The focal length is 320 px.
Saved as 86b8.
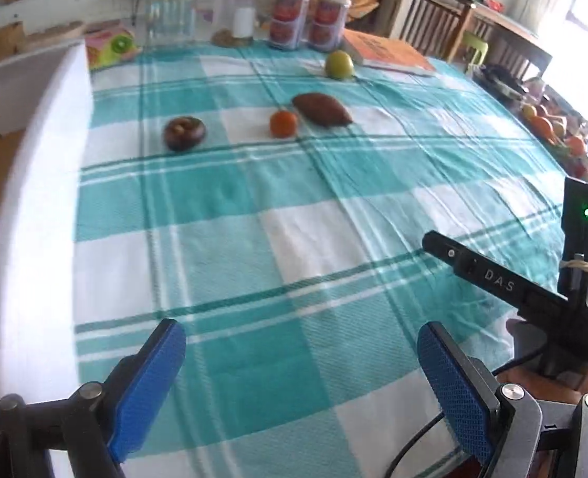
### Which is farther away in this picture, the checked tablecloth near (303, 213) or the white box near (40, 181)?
The checked tablecloth

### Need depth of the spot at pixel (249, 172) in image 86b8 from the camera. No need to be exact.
32 centimeters

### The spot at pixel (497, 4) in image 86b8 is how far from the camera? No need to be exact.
186 centimeters

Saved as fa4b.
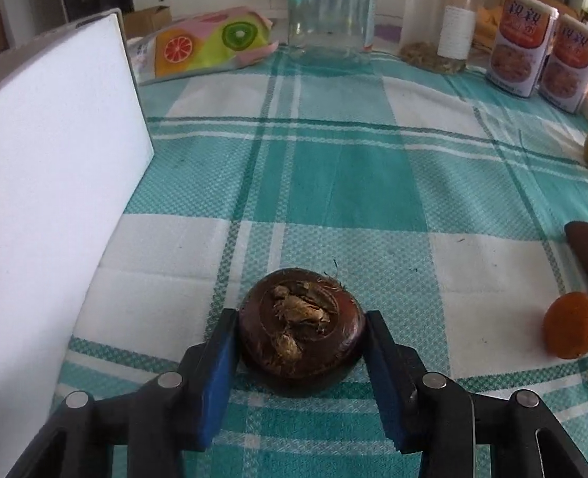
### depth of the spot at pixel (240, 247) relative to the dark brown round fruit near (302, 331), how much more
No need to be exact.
5 centimeters

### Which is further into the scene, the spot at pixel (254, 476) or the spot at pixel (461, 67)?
The spot at pixel (461, 67)

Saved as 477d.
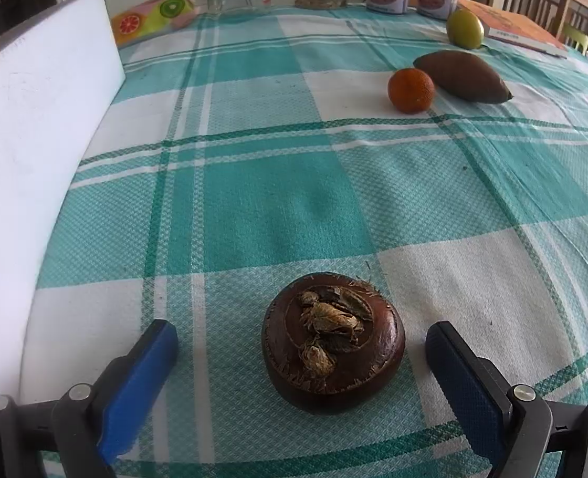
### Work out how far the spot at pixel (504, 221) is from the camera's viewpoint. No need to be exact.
14 centimeters

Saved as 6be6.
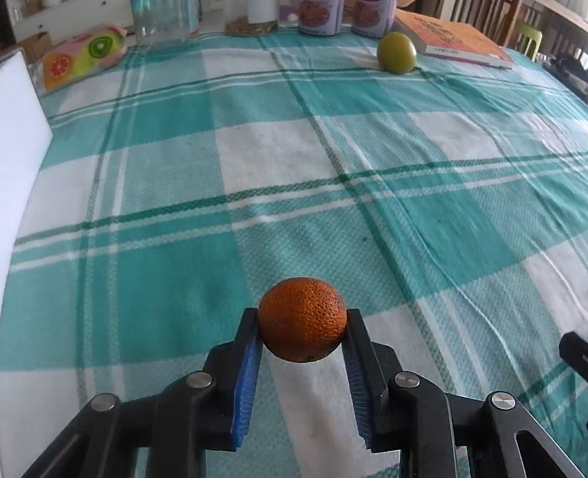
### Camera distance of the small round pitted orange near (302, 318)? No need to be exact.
10 centimeters

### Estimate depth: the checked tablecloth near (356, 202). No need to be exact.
20 centimeters

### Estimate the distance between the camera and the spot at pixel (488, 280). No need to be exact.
18 centimeters

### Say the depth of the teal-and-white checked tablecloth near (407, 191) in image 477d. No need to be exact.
16 centimeters

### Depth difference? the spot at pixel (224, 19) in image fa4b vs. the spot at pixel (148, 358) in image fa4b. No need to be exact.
15 centimeters

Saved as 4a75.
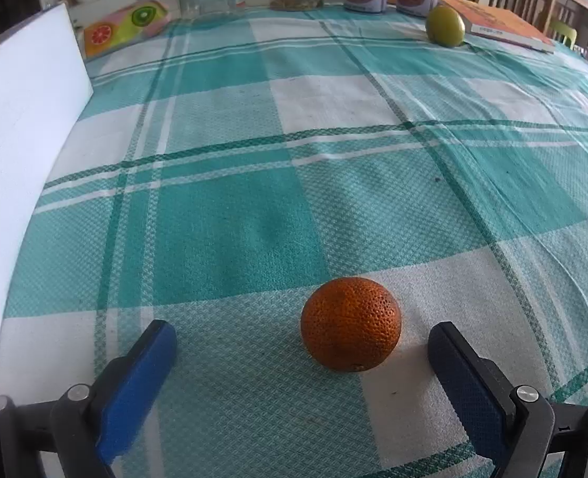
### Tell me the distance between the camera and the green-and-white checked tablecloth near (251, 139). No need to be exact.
18 centimeters

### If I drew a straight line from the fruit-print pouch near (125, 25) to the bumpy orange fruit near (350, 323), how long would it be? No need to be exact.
43 centimeters

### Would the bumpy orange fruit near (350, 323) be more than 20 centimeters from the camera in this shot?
No

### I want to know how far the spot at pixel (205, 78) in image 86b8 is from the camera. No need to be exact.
43 centimeters

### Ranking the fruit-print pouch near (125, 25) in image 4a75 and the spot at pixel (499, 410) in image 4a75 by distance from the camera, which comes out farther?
The fruit-print pouch near (125, 25) in image 4a75

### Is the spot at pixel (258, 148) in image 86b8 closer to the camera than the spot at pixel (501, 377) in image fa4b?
No

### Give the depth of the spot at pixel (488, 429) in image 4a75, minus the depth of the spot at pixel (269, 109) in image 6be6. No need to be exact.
-21 centimeters

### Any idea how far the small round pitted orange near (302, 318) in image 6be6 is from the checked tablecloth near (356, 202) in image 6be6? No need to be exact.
12 centimeters

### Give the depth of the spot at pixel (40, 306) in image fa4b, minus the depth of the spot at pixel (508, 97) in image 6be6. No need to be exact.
-24 centimeters

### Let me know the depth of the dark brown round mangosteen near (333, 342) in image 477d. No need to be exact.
9 centimeters

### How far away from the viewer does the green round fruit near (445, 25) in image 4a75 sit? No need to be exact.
28 centimeters

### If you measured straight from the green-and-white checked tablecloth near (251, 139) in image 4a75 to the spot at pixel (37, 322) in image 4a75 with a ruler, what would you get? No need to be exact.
15 centimeters

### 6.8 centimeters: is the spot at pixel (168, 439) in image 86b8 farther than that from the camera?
Yes

